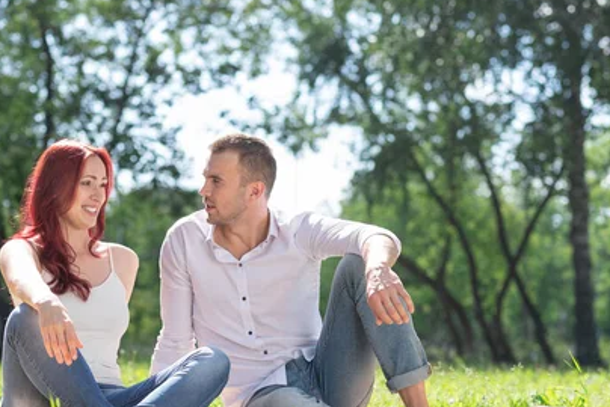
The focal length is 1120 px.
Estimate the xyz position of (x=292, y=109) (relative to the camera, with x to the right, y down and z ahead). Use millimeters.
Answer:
(-289, -2113, 25183)

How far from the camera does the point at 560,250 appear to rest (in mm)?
49805

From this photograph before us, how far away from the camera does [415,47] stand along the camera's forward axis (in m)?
21.8

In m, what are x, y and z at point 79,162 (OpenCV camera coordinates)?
(-1.16, -0.21, 5.75)

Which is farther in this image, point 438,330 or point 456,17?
point 438,330

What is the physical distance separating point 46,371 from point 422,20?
17.6 metres

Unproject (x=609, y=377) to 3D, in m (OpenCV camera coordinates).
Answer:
(3.25, 1.87, 12.15)

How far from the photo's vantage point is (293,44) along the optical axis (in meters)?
25.7

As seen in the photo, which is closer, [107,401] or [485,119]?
[107,401]

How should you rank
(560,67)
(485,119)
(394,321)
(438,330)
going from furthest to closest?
(438,330) → (485,119) → (560,67) → (394,321)

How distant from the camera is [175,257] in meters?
5.97

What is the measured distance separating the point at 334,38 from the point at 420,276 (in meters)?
6.15

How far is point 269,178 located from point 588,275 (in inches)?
700

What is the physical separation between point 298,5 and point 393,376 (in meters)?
19.8

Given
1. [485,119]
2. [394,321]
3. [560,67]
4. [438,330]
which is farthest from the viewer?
[438,330]

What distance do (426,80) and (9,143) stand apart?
27.3ft

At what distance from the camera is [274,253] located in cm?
599

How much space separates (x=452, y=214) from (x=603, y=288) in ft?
105

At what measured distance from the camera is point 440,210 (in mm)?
31668

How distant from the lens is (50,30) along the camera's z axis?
22.7m

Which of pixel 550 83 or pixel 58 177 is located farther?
pixel 550 83

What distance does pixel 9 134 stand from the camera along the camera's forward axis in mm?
22002

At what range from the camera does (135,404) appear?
18.0ft
